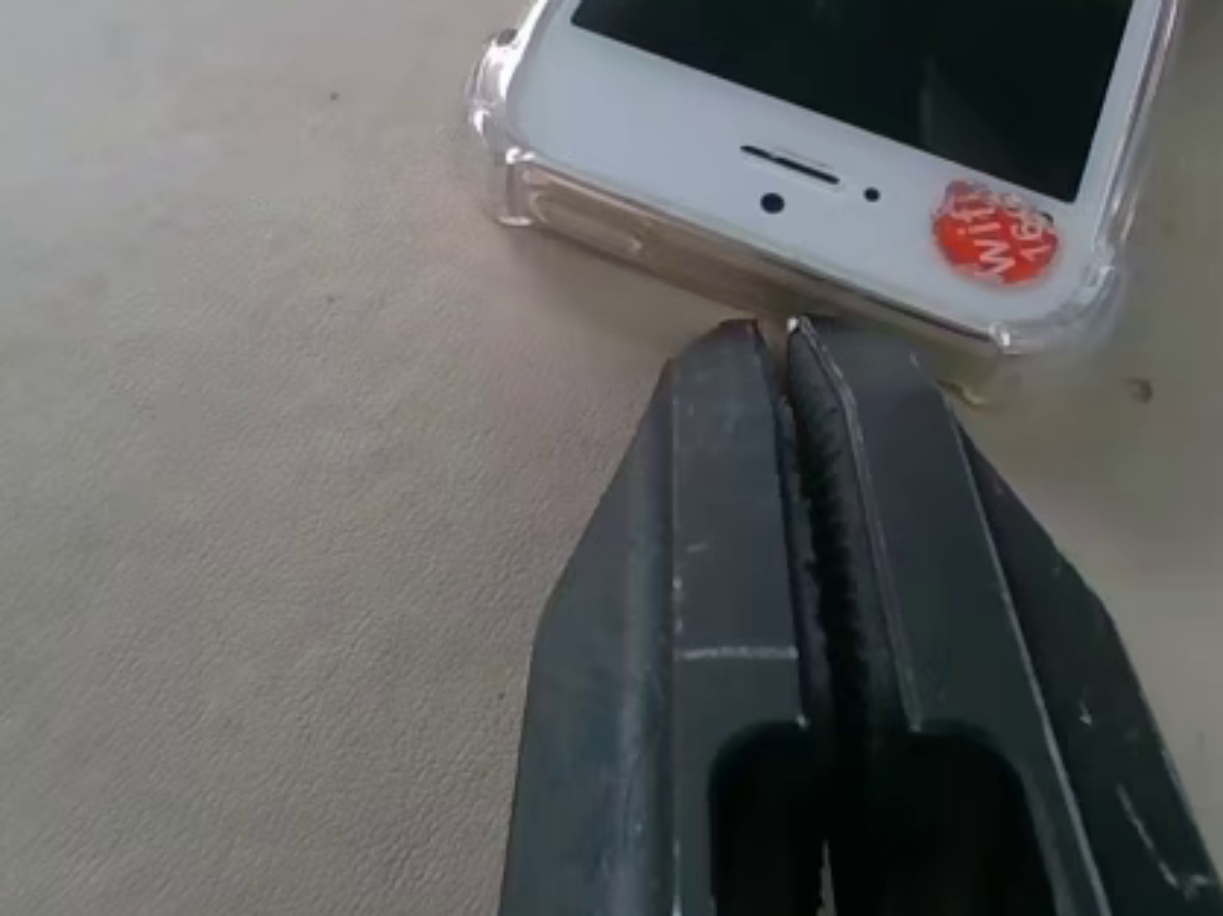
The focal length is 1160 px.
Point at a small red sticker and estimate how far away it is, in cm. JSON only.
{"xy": [999, 241], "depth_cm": 10.0}
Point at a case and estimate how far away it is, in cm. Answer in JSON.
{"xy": [993, 358], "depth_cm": 9.7}
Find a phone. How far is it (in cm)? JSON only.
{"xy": [835, 59], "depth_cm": 11.1}
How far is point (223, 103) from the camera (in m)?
0.113
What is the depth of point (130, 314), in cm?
10.7
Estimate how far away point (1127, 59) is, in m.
0.114
